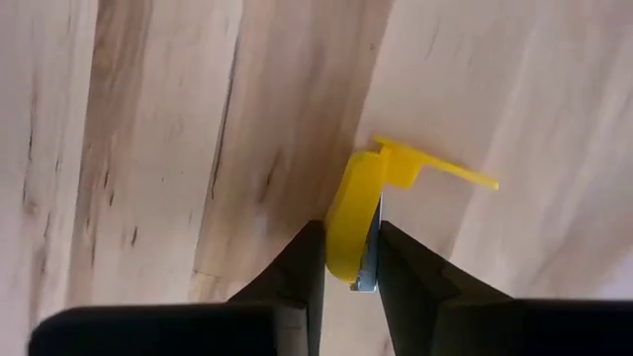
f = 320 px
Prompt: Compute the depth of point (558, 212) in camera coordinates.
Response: Approx. 0.110 m.

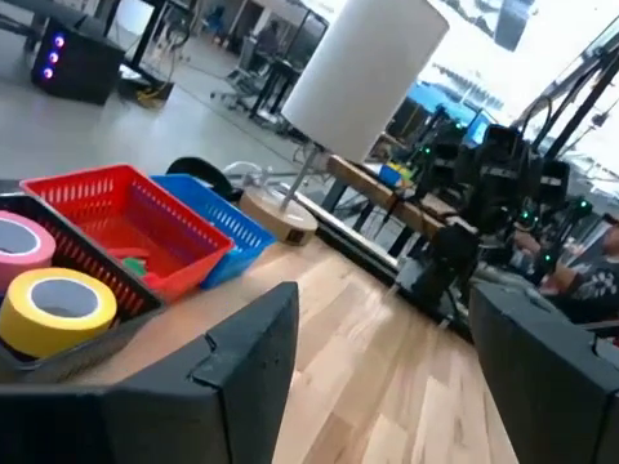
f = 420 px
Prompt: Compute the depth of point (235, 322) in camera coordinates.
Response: Approx. 0.081 m.

